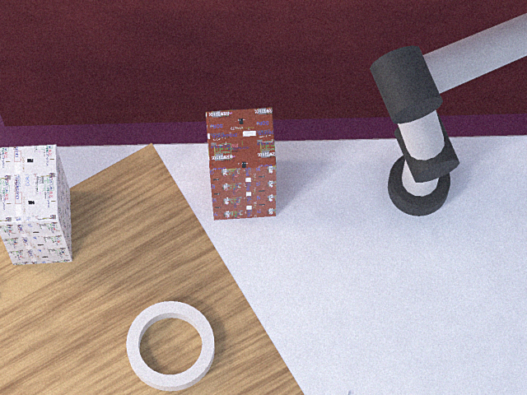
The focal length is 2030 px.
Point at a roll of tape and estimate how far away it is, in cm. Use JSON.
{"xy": [156, 316], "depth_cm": 242.3}
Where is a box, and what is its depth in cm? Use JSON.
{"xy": [34, 205], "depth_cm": 231.0}
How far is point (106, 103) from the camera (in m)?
3.079
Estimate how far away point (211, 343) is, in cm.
241.1
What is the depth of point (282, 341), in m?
2.437
